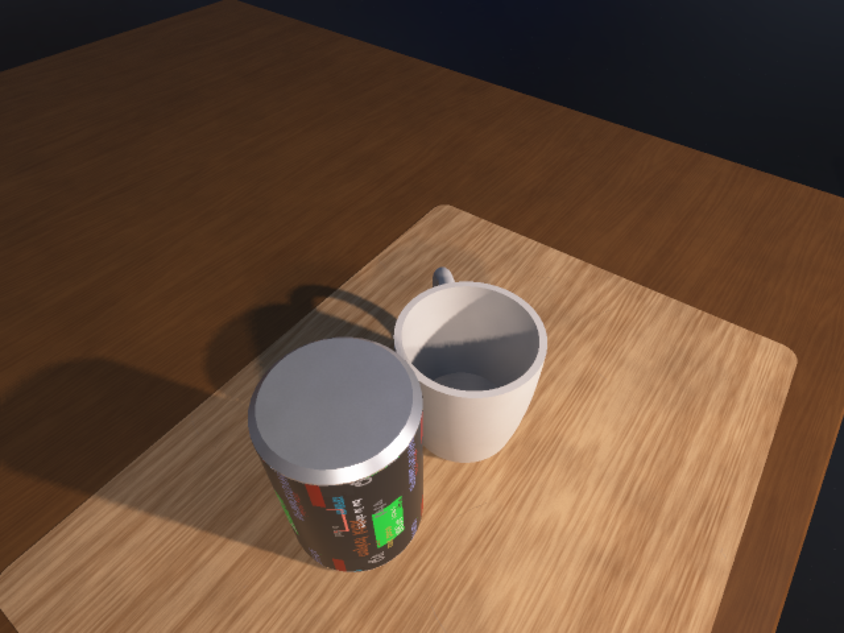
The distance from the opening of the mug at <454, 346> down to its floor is 7.5 centimeters.
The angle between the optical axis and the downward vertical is 43 deg.
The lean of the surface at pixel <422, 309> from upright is 2 deg.
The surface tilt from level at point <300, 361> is 0 deg.
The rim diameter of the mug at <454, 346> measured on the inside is 7.4 centimeters.
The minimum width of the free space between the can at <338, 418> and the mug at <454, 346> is 0.9 centimeters.
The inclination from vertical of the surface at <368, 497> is 0 deg.
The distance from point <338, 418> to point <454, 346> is 14.2 centimeters.
